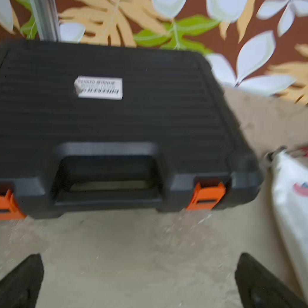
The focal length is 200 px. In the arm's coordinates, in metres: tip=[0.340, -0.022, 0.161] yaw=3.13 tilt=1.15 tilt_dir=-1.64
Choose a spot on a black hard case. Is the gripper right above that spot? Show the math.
Black hard case: at (93, 126)
Going straight down, the gripper lands at: (121, 297)
Gap right in the image ≈ -0.048 m
Gap up in the image ≈ 0.148 m
Image right, in the arm's axes = (cos(yaw), sin(yaw)) = (cos(3.13), sin(3.13)) = (-1.000, 0.012)
Image up, in the arm's axes = (-sin(yaw), cos(yaw)) = (-0.012, -1.000)
Move = gap right * image right + gap up * image up = -0.048 * (-1.000, 0.012) + 0.148 * (-0.012, -1.000) = (0.046, -0.149) m
Target = tip + move = (0.340, -0.022) + (0.046, -0.149) = (0.386, -0.171) m
Length of the move = sqrt(0.046^2 + (-0.149)^2) = 0.156 m
Lined up (within 0.02 m)? 0.156 >= 0.02, so no
